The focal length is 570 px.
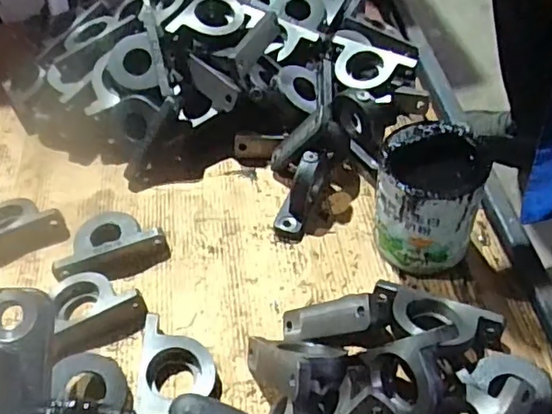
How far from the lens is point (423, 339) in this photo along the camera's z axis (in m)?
0.572

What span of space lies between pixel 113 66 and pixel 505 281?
0.657 meters

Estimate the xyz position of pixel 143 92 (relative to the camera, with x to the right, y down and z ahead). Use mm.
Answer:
(-203, -176, 881)

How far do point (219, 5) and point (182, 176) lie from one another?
0.909ft

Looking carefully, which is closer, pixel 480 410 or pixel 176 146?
pixel 480 410

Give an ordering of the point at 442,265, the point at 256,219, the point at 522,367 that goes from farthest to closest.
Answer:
the point at 256,219 → the point at 442,265 → the point at 522,367

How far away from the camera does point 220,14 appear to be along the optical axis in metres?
0.902

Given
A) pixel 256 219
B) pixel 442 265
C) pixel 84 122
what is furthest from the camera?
pixel 84 122

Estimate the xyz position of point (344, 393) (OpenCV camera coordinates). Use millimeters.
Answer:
(69, 189, 580)

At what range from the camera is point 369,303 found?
1.936 ft

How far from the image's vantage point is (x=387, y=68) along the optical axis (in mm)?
935

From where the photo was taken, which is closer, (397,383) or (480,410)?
(480,410)

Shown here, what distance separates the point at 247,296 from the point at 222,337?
65 mm

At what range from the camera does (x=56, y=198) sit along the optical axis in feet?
2.882

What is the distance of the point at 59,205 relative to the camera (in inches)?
33.99

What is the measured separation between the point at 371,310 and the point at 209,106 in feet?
1.486

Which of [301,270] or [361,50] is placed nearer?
[301,270]

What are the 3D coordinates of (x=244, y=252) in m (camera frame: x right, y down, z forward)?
(-0.044, 0.064, 0.800)

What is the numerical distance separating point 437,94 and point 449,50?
31.9cm

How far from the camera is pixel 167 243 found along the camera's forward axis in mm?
818

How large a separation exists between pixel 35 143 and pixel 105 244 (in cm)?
31.1

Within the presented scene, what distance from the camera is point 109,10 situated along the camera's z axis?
1.022 meters

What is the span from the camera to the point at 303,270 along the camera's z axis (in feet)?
2.539
